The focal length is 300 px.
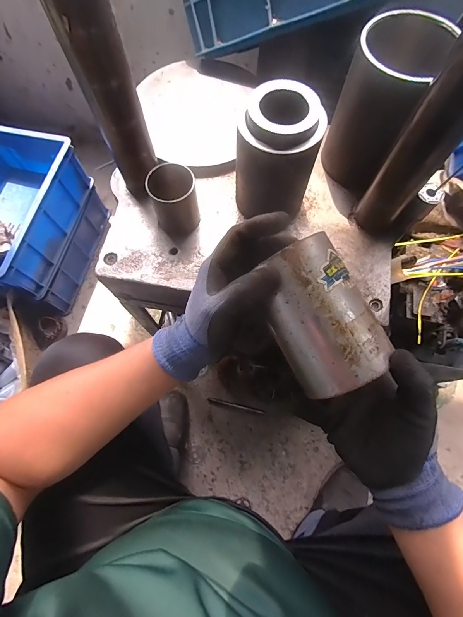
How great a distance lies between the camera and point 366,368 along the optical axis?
24.8 cm

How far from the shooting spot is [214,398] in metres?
0.833

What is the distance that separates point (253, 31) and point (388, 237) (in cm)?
42.2

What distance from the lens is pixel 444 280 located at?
0.558 m

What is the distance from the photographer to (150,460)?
17.37 inches

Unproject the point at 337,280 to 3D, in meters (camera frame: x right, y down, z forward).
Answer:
(0.091, -0.024, 0.260)

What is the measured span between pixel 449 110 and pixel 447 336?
0.378 meters

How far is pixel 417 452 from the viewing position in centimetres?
26.3

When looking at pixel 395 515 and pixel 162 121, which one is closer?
pixel 395 515

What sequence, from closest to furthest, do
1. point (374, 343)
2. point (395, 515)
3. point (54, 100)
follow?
point (374, 343) < point (395, 515) < point (54, 100)

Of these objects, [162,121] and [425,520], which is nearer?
[425,520]

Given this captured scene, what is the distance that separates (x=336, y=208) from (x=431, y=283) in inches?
9.18

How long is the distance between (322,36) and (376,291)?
498mm

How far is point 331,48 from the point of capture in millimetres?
579

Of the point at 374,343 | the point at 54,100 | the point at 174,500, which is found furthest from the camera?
the point at 54,100

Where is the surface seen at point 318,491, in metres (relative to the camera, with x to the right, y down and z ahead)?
(0.218, 0.458, 0.760)

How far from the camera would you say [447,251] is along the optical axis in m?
0.592

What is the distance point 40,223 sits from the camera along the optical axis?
2.420ft

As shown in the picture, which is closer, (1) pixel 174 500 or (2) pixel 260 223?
(2) pixel 260 223

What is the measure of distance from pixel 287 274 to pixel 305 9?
51.2cm

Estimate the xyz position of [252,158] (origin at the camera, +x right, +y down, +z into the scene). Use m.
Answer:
(0.028, -0.192, 0.390)

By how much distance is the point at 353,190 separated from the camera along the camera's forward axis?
518 millimetres

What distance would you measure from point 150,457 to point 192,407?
39.5 cm
